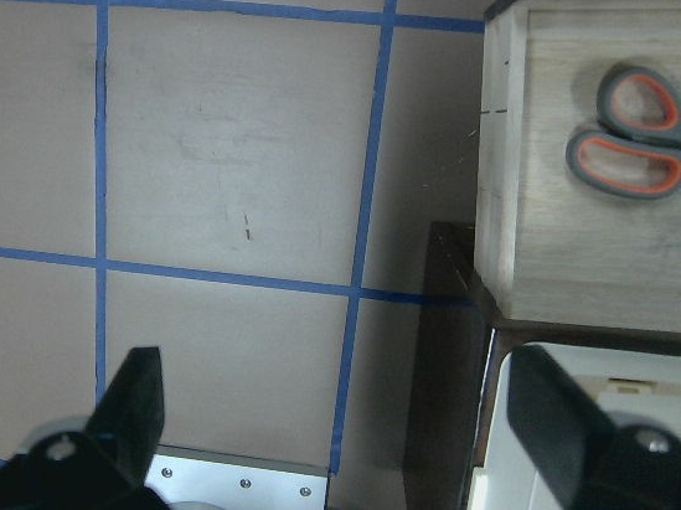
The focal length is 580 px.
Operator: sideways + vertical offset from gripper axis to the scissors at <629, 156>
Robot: Right 19.3cm; up 2.9cm.
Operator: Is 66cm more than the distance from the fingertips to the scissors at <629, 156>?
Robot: Yep.
